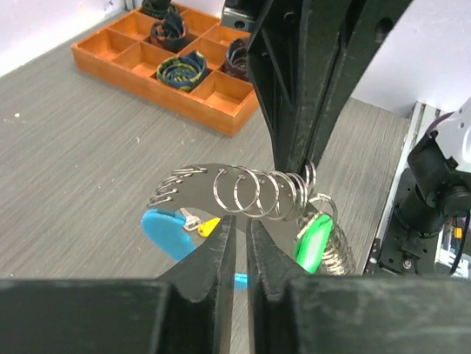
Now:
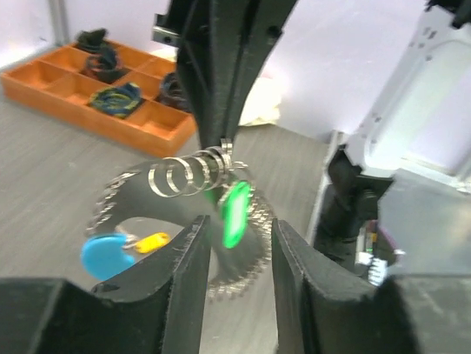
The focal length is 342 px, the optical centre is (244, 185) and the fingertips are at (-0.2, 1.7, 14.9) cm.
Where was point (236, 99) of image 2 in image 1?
[327, 114]
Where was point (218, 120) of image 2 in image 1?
[302, 140]
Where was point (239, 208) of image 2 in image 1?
[316, 244]
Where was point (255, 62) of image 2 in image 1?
[355, 66]
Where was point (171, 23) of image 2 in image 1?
[245, 4]
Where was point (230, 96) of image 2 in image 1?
[319, 111]
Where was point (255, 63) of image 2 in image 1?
[356, 69]
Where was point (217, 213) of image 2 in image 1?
[290, 246]
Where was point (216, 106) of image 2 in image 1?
[301, 123]
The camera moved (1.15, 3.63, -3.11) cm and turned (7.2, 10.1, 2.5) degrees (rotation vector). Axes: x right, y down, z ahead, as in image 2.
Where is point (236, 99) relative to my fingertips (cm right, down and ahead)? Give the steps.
Match in image 1: (327, 114)
Lens distortion: small
With the camera's turn undone = (327, 114) rotated by (-7.2, -10.1, -2.5) degrees = (262, 157)
Shift in y = 157 − 99 = 58 px
Pixels from centre = 157 − 185 = -28 px
Depth = (focal length × move down − pixels from centre × move ahead) / shift = (342 × 3.63 − (-28) × (-3.11)) / 58 = (1241.46 − 87.08) / 58 = 1154.38 / 58 = 19.9 cm
Right of the camera = (x − centre x) × depth / focal length = (236 − 244) × 19.9 / 342 = -0.5 cm
Down from the camera = (y − centre y) × depth / focal length = (99 − 185) × 19.9 / 342 = -5.0 cm
From the fingertips = (right, down, depth) − fingertips = (-0.5, -5.0, 19.9) − (-0.2, 1.7, 14.9) = (-0.3, -6.7, 5.0) cm
Between the fingers? no
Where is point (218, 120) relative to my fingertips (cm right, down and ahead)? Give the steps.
Match in image 1: (302, 140)
Lens distortion: small
With the camera's turn undone = (302, 140) rotated by (-7.2, -10.1, -2.5) degrees = (240, 183)
Shift in y = 183 − 120 = 63 px
Pixels from centre = 183 − 185 = -2 px
Depth = (focal length × move down − pixels from centre × move ahead) / shift = (342 × 3.63 − (-2) × (-3.11)) / 63 = (1241.46 − 6.22) / 63 = 1235.24 / 63 = 19.6 cm
Right of the camera = (x − centre x) × depth / focal length = (218 − 244) × 19.6 / 342 = -1.5 cm
Down from the camera = (y − centre y) × depth / focal length = (120 − 185) × 19.6 / 342 = -3.7 cm
From the fingertips = (right, down, depth) − fingertips = (-1.5, -3.7, 19.6) − (-0.2, 1.7, 14.9) = (-1.3, -5.4, 4.7) cm
Between the fingers? no
